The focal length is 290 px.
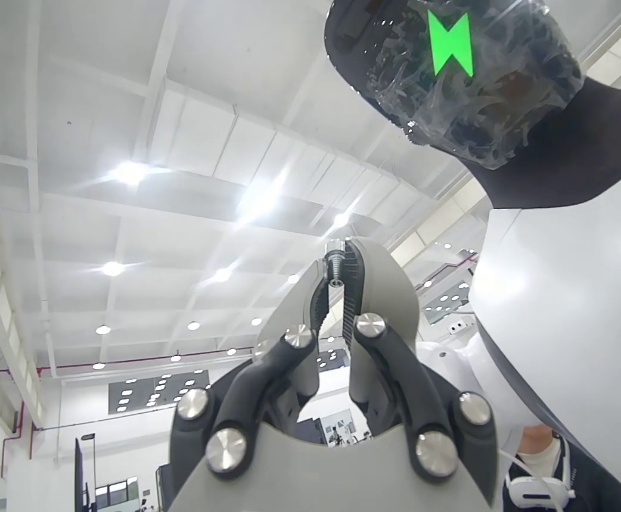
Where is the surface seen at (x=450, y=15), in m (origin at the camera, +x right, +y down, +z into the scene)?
(0.108, -0.184, 0.204)

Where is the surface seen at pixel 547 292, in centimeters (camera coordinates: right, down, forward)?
(16.4, 2.5, 18.4)

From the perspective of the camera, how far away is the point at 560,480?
0.774m

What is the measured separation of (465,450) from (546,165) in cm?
24.6

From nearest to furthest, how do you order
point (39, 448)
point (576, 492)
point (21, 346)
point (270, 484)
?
point (270, 484), point (576, 492), point (21, 346), point (39, 448)

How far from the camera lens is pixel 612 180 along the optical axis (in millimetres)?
162

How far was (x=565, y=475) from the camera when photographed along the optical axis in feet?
2.551

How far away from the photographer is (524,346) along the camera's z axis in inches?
7.64

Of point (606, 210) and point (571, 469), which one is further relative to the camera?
point (571, 469)

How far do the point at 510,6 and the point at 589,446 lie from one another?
302mm

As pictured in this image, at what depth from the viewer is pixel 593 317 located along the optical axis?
0.152 metres

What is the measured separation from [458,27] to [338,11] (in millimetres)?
106

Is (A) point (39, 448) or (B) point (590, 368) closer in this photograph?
(B) point (590, 368)

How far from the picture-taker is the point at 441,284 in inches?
217.60

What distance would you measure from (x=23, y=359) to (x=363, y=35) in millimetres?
6291

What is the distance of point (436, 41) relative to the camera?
21.5cm

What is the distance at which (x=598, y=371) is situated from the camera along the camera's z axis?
0.481ft

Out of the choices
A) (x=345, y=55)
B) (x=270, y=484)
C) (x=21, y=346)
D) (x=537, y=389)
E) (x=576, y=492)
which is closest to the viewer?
(x=270, y=484)

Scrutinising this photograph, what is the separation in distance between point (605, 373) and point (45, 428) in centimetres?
757.4

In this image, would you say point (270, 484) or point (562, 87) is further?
point (562, 87)

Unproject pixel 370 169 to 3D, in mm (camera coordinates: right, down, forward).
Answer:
(843, -1157, 3752)

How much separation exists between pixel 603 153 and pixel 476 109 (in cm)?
9.3

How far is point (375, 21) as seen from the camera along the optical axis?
0.768 feet
